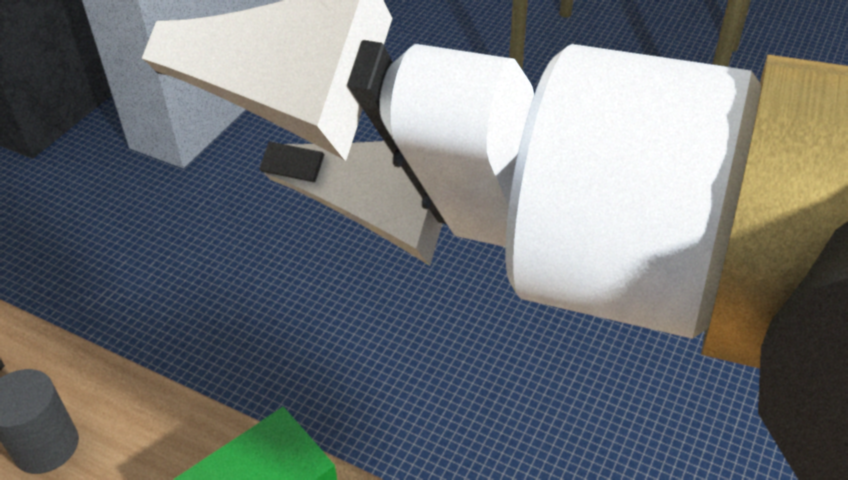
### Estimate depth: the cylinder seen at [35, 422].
53.4 centimetres.

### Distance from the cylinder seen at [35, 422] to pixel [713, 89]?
45.7 centimetres.

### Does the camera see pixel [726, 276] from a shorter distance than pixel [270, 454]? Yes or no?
Yes.

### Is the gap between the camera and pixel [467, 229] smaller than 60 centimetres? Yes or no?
Yes.

